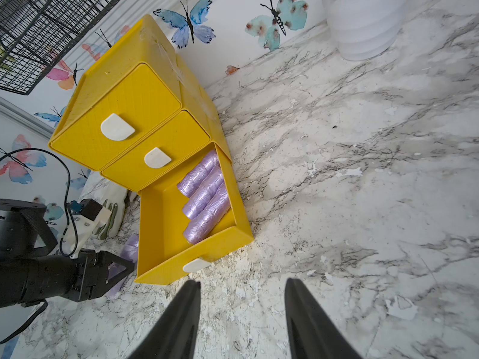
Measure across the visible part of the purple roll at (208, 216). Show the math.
Physical span ≈ 9.6 cm
Edge pixels: (188, 241), (227, 194)
Span in pixels = √((227 - 188)² + (241 - 194)²) = 61 px
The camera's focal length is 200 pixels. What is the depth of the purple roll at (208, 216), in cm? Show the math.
Depth = focal length · physical span / span in pixels = 200 · 9.6 / 61 = 31.5 cm
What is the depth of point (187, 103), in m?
0.31
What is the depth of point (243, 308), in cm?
27.5
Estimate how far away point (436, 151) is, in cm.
24.9
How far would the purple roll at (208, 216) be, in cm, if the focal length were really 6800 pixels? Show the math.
Depth = focal length · physical span / span in pixels = 6800 · 9.6 / 61 = 1070.2 cm
